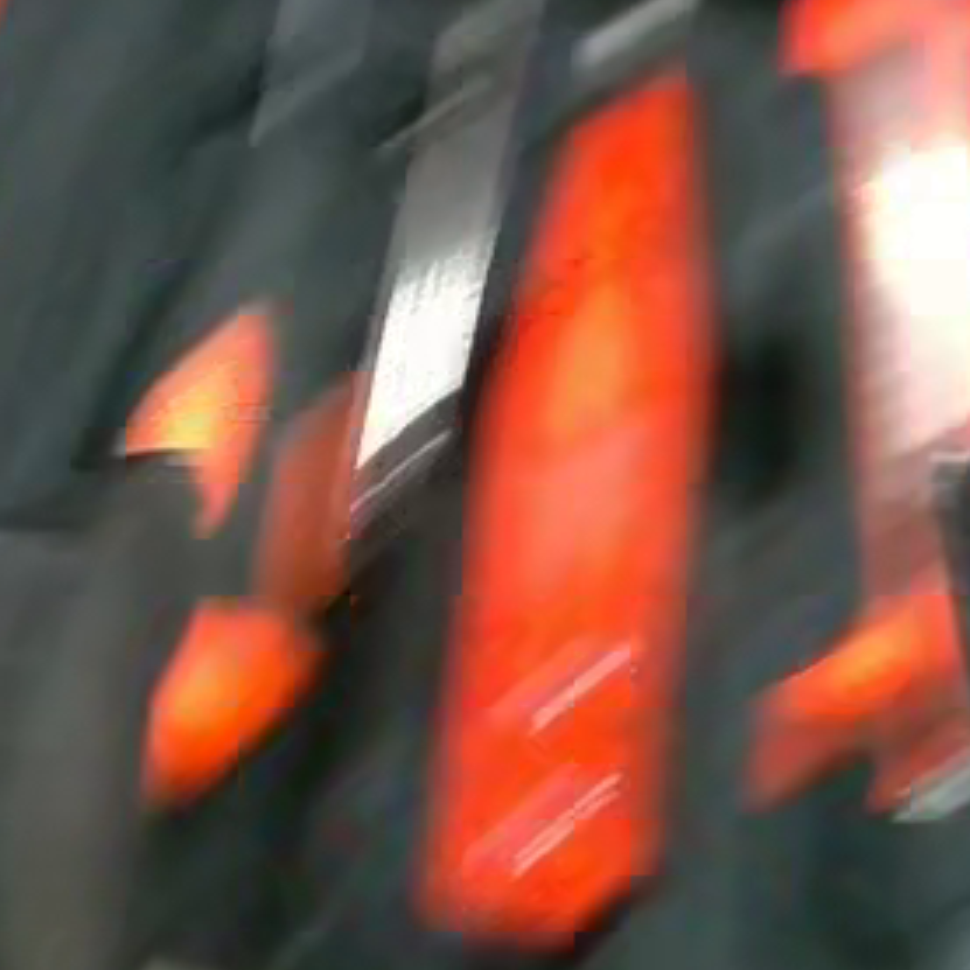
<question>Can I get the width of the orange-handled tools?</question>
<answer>25 mm</answer>
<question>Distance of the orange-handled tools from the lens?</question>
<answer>152 mm</answer>
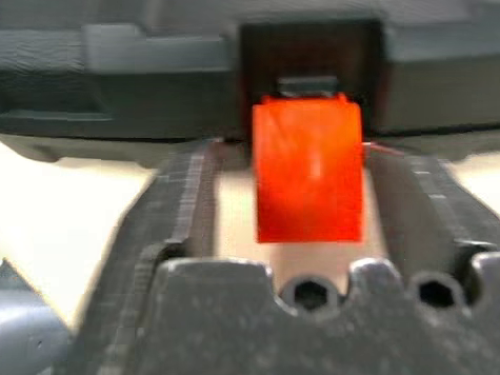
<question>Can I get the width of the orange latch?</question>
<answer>27 mm</answer>
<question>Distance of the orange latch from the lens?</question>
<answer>105 mm</answer>
